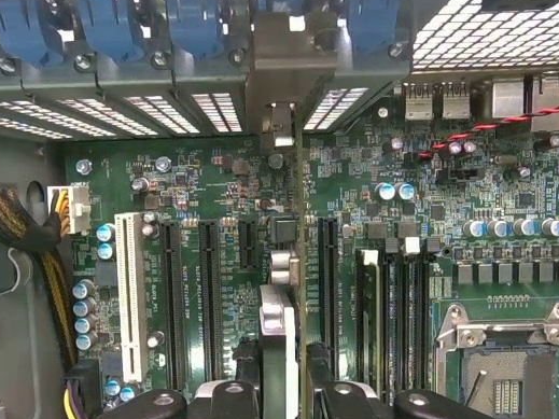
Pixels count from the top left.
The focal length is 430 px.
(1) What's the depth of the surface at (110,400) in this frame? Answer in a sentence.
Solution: The depth of the surface at (110,400) is 0.215 m.
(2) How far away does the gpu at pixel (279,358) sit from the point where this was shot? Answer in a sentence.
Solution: The gpu at pixel (279,358) appears at a camera distance of 0.135 m.
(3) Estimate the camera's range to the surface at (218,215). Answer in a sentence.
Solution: Seen from the camera, the surface at (218,215) lies at a depth of 0.220 m.
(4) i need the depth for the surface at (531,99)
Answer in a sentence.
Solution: In this image, the depth of the surface at (531,99) is roughly 0.195 m.
